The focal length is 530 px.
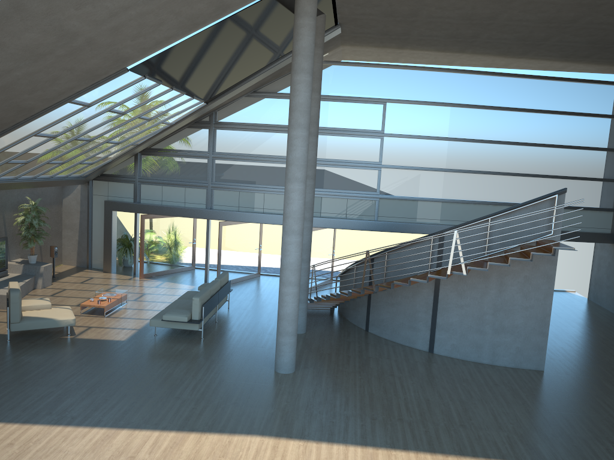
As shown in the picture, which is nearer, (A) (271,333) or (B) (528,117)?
(A) (271,333)

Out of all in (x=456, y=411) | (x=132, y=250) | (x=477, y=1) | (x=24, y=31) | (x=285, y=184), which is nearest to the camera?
(x=24, y=31)

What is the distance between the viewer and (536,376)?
33.7ft

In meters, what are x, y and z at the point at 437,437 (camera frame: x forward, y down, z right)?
(7.67, 3.00, 1.88)

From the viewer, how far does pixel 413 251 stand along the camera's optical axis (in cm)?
1131

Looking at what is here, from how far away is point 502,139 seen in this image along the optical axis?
50.9 feet

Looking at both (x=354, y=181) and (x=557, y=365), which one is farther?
(x=354, y=181)

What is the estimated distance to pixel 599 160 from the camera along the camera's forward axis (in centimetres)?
1583

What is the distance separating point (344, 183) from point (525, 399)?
8.09 meters

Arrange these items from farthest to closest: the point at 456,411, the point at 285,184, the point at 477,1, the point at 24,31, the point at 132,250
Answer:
the point at 132,250 > the point at 477,1 > the point at 285,184 > the point at 456,411 > the point at 24,31

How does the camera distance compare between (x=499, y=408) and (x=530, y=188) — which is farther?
(x=530, y=188)

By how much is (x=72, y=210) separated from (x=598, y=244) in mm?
16893

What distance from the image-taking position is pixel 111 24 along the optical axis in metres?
7.40

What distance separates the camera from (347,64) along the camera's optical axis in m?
15.0

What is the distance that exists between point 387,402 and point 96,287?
9542 mm

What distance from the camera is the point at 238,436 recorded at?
736cm

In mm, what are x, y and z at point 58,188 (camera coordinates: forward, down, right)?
(16987, -1312, -7940)

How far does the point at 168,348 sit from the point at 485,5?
365 inches

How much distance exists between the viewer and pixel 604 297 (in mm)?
16207

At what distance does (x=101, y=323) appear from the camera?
1180 cm

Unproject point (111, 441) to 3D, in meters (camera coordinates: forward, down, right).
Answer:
(7.04, 2.80, -2.59)

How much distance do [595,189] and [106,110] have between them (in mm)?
13801

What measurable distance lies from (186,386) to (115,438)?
6.07 ft
